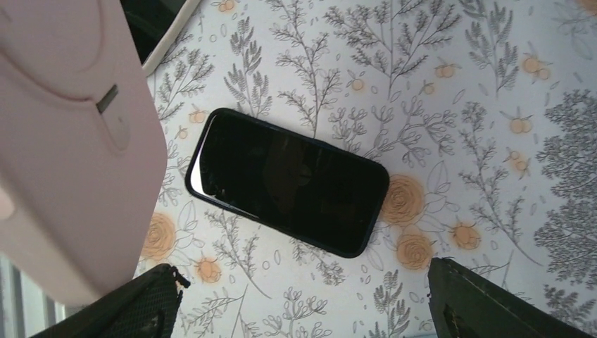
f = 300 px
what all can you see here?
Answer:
A black phone on a floral-print surface, a pale pinkish object on the left, and dark gripper tips at the bottom.
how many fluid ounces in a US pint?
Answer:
There are 16 US fluid ounces in a US pint.
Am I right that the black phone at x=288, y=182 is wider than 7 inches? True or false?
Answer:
False
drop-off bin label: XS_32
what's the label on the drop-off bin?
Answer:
XS_32
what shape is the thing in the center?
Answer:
Flat rectangle with rounded corners
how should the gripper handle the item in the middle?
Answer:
Grip it gently by its long edges and don't press on the glass.
